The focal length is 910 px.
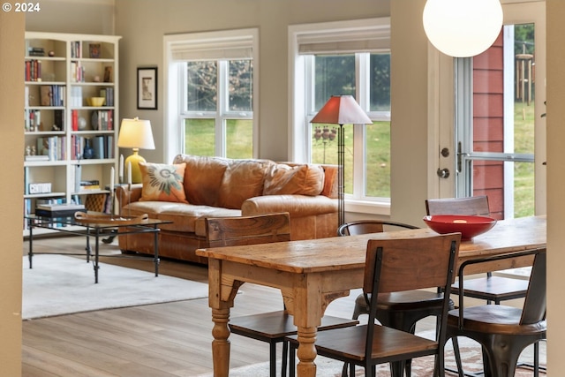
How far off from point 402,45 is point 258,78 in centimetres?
273

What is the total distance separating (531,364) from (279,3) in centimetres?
485

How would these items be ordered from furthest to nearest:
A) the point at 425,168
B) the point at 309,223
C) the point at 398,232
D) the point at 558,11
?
the point at 309,223, the point at 425,168, the point at 398,232, the point at 558,11

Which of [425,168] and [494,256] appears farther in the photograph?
[425,168]

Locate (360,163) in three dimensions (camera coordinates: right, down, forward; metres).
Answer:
(0.69, -0.22, 8.02)

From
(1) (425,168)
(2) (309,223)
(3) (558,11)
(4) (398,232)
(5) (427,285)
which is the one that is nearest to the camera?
(3) (558,11)

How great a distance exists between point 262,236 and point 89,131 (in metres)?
6.34

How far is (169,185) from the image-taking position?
858cm

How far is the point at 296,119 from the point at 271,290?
2.09 metres

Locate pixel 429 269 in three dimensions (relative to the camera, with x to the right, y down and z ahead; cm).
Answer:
(51, 28, 315)

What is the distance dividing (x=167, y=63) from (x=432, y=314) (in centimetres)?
656

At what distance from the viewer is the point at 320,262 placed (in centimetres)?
320

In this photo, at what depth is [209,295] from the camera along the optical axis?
3.58m

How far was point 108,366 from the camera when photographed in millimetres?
4656

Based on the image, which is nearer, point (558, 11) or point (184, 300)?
point (558, 11)

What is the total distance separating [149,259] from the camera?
299 inches

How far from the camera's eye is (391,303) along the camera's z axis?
149 inches

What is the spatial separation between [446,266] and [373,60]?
193 inches

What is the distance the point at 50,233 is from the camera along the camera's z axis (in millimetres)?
9758

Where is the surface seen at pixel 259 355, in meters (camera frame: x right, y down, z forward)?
(-0.12, 0.89, 4.86)

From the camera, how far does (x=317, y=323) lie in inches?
123

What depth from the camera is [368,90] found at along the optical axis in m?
7.95

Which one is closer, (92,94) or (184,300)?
(184,300)
